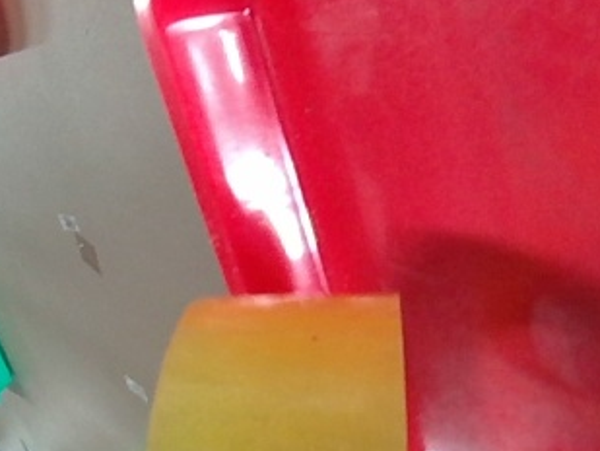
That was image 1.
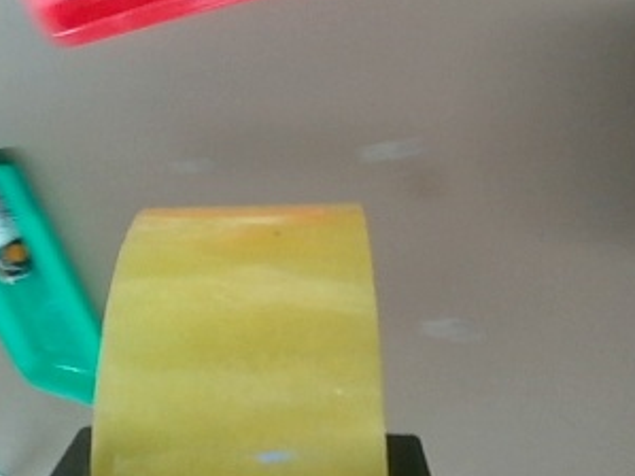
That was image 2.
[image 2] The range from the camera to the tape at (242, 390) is 13.3 cm.
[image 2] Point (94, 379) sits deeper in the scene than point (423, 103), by 54.9 cm.
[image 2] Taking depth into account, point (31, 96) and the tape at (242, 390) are 70.9 cm apart.
